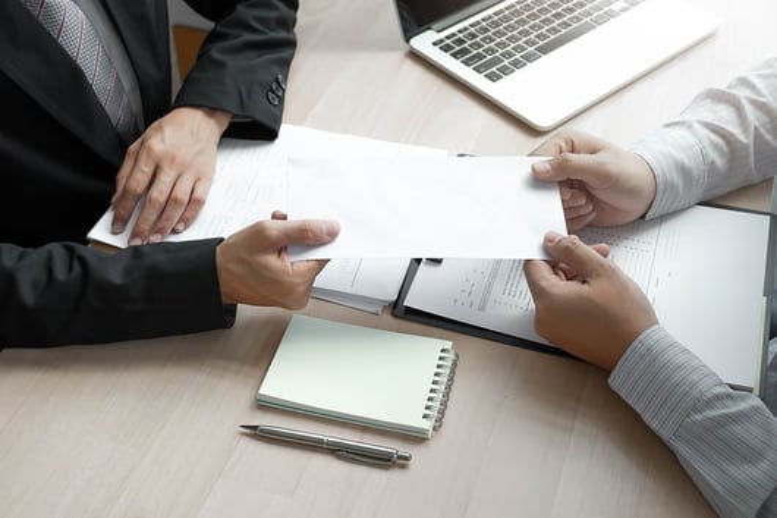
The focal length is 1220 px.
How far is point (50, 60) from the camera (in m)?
1.14
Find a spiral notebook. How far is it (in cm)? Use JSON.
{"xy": [361, 376], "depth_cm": 97.6}
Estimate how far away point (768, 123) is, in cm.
114.0
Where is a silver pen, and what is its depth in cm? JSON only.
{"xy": [333, 445], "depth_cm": 93.9}
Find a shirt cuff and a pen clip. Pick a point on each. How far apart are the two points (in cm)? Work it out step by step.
Shirt cuff: pixel (661, 380), depth ≈ 94.5 cm
Pen clip: pixel (364, 458), depth ≈ 93.4 cm
Gap in the image plane ≈ 23.8 cm
Depth gap = 94.5 - 93.4 = 1.1 cm
Straight-line distance = √(gap in the image plane² + depth gap²) = √(23.8² + 1.1²) = 23.8 cm
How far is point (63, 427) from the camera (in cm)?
96.2
